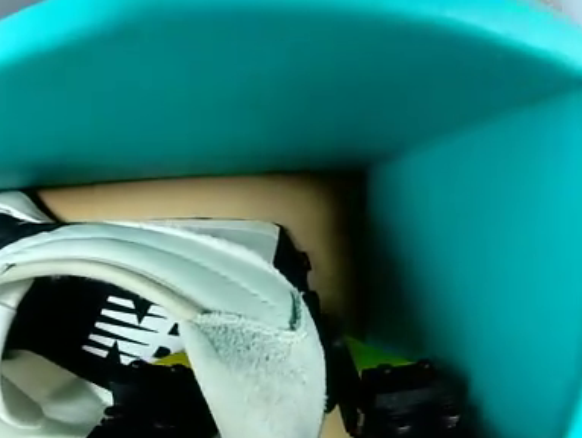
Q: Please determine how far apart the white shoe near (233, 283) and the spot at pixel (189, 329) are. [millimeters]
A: 19
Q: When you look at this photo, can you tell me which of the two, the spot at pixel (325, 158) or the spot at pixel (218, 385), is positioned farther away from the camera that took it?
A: spot at pixel (325, 158)
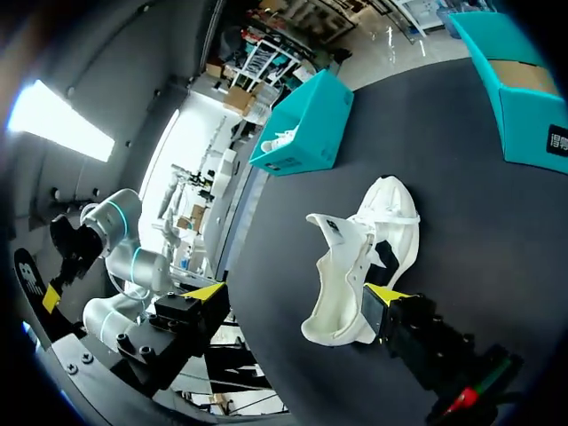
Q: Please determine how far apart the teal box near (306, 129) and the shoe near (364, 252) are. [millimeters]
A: 341
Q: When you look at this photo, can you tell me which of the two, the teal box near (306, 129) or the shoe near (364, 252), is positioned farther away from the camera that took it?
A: teal box
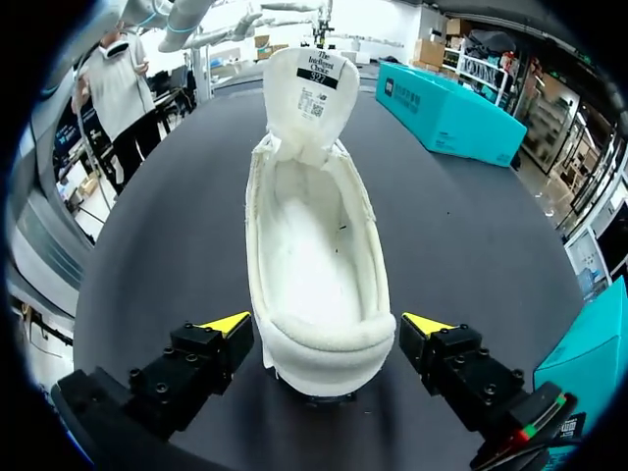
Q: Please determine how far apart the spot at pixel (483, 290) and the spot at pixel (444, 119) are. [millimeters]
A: 305
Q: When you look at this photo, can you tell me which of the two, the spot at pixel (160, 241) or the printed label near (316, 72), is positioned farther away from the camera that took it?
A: spot at pixel (160, 241)
